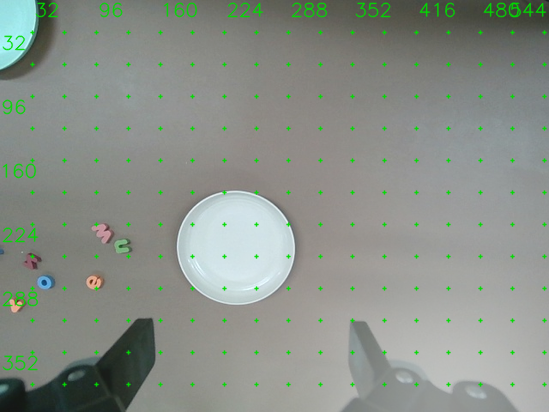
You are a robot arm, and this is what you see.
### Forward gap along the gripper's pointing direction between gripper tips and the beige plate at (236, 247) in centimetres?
41

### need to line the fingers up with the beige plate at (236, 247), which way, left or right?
left

